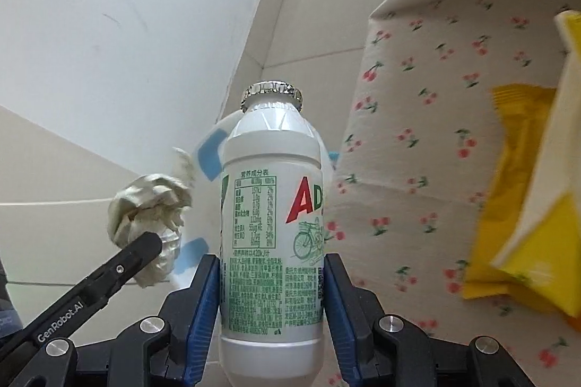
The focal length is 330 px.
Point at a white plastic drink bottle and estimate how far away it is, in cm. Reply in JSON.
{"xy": [272, 231], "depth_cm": 10.2}
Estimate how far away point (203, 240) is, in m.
0.35
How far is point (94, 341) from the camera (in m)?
0.34
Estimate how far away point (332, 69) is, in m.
0.68
